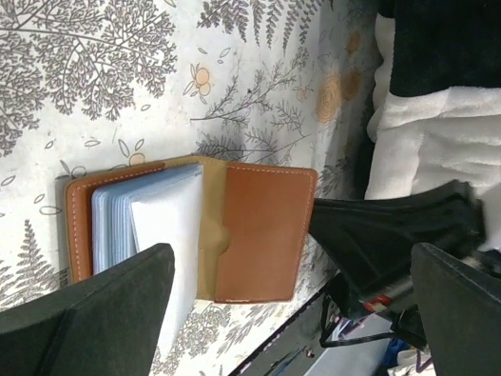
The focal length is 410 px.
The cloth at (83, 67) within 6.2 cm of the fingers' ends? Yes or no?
No
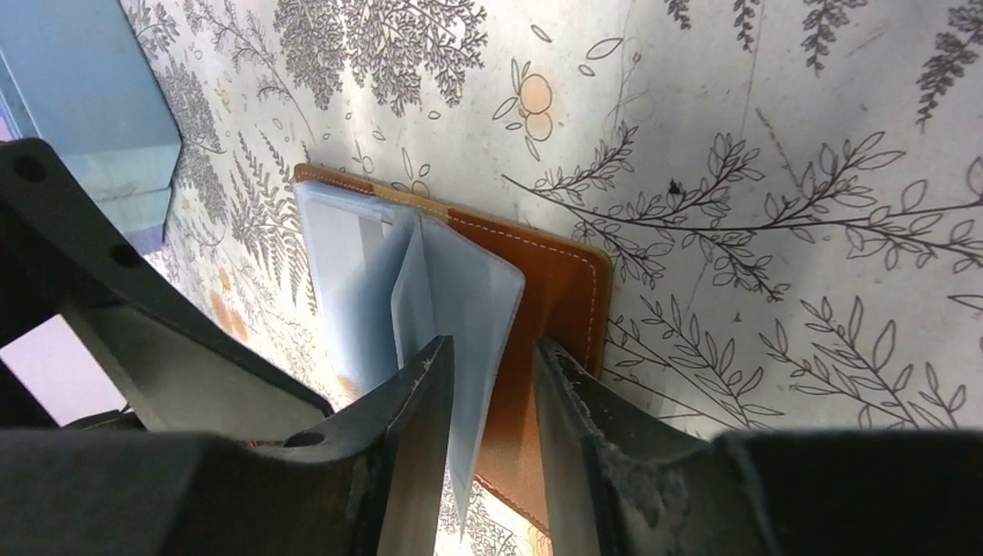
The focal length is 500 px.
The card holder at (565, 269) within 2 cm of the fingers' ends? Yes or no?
No
